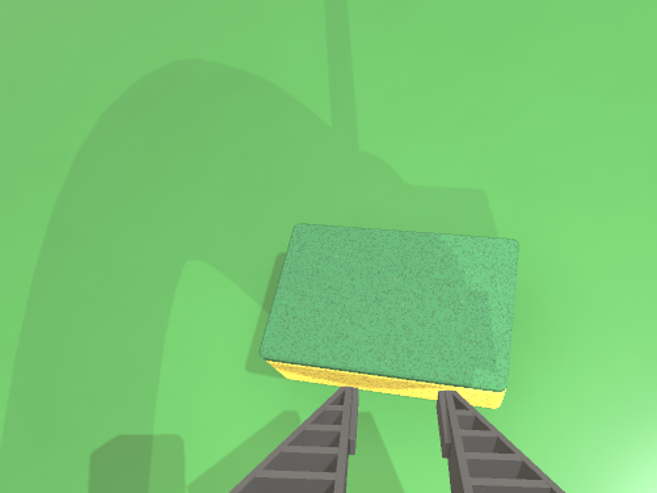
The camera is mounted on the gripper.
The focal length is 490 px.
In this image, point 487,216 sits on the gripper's right.
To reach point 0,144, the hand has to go left.
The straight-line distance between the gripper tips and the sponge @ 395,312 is 58 mm.
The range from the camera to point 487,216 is 276 mm.
